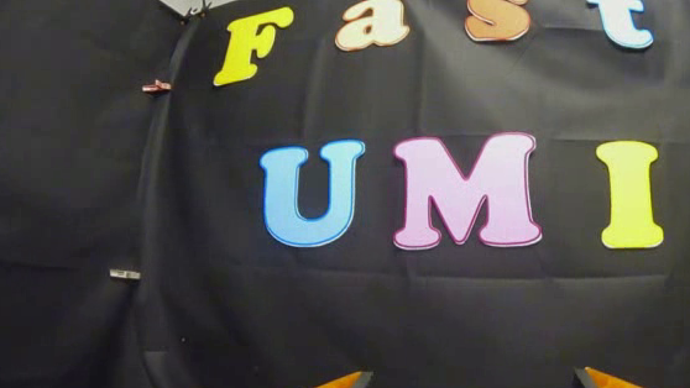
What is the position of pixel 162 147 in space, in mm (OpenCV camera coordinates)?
(-692, -196, 1398)

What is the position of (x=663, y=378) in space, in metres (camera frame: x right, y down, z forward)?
(0.760, 0.550, 0.683)

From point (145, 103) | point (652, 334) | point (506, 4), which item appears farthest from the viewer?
point (145, 103)

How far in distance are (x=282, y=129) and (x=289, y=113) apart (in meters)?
0.062

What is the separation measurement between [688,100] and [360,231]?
1.035m

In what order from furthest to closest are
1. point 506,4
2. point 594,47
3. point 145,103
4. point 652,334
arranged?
point 145,103 → point 506,4 → point 594,47 → point 652,334

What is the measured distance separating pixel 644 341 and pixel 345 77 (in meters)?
1.198

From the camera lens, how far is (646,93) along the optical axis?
0.885 metres

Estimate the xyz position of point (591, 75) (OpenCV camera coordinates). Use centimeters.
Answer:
(67.6, -40.9, 96.0)

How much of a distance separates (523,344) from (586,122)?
68.2 cm

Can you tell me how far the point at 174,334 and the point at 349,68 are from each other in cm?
114.2

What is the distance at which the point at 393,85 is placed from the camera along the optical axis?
1.145 meters

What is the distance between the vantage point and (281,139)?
3.976 feet

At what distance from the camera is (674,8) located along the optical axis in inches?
36.23

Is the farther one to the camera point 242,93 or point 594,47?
point 242,93

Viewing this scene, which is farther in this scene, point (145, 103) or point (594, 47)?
point (145, 103)

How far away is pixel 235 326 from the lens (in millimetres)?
1146

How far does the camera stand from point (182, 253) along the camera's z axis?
1.264 meters

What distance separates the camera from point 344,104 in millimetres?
1175

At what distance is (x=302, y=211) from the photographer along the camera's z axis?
1.114 m

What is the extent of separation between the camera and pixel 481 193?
0.946 meters

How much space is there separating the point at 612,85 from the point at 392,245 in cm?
80.6

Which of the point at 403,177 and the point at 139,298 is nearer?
the point at 403,177
